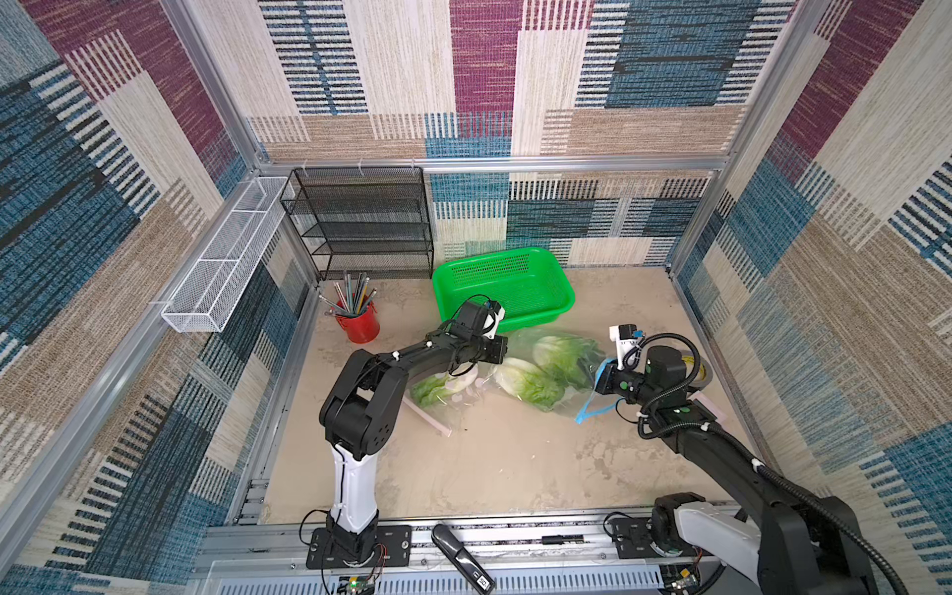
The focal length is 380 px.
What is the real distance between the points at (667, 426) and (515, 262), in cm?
67.3
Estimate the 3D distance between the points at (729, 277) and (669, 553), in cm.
68.7
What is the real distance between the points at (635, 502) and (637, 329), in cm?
37.0
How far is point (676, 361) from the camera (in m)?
0.650
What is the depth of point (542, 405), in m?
0.854
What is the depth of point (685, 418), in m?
0.620
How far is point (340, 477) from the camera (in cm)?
57.6
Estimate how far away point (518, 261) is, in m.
1.165
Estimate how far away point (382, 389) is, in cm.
52.8
